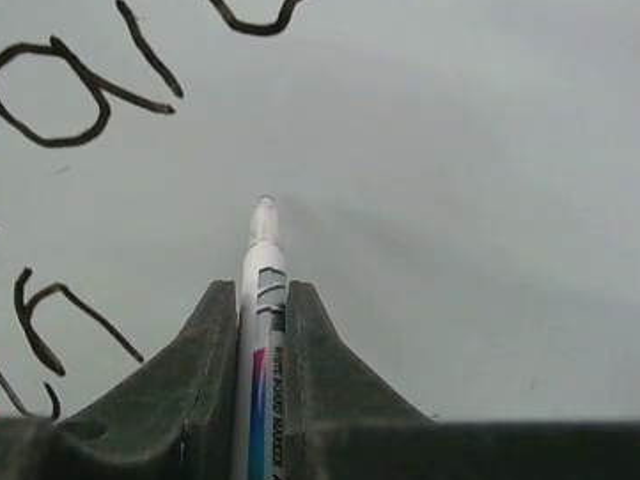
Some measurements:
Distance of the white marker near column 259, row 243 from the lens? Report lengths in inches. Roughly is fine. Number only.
7

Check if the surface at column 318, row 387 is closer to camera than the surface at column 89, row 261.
Yes.

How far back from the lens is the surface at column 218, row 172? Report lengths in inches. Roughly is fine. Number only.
8

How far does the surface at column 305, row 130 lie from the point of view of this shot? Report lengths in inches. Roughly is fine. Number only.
8

